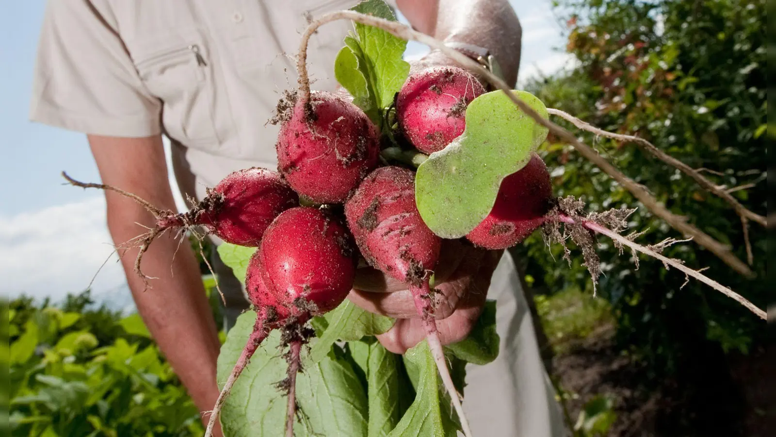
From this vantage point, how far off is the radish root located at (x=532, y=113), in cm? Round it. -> Roughly 20 centimeters from the viewpoint.
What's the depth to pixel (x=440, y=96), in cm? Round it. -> It's roughly 29 centimeters from the lens.
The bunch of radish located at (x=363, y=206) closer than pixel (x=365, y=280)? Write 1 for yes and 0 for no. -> 1
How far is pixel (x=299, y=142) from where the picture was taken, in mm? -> Roughly 288 millimeters.
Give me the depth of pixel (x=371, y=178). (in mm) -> The depth is 293 millimeters.
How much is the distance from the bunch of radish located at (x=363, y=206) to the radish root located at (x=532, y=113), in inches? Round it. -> Just about 4 inches.
